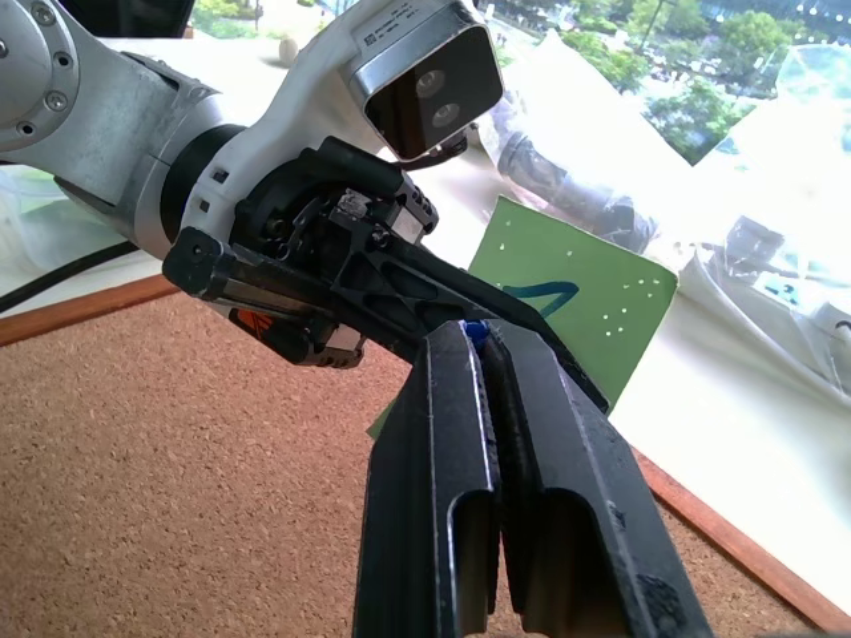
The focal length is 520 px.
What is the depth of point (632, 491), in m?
0.061
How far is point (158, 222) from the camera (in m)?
0.161
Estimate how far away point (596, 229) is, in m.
0.402
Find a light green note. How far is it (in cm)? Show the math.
Pixel: (573, 299)
Edge pixels: (477, 251), (647, 344)
Size in the image = sqrt((647 - 477)^2 + (344 - 251)^2) = 194 px
True size: about 5.4 cm
Depth = focal length * true size / size in the image = 520 * 5.4 / 194 = 14.5 cm
